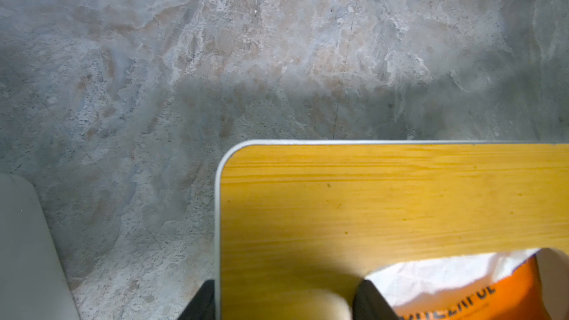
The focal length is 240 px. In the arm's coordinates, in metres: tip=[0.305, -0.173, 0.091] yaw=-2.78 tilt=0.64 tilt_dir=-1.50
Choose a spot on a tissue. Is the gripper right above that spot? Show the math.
Tissue: at (443, 279)
Where the gripper would land: (287, 291)
Error right in the picture ≈ 0.066 m
Error up in the picture ≈ 0.003 m
Picture right, in the arm's axes = (cos(yaw), sin(yaw)) = (cos(-2.78), sin(-2.78)) = (-0.935, -0.354)
Picture up, in the arm's axes = (-sin(yaw), cos(yaw)) = (0.354, -0.935)
Move = error right * picture right + error up * picture up = 0.066 * (-0.935, -0.354) + 0.003 * (0.354, -0.935) = (-0.061, -0.026) m
Target = tip + move = (0.305, -0.173) + (-0.061, -0.026) = (0.244, -0.199) m
Length of the move = sqrt((-0.061)^2 + (-0.026)^2) = 0.066 m
Lined up (within 0.02 m)? 0.066 >= 0.02, so no
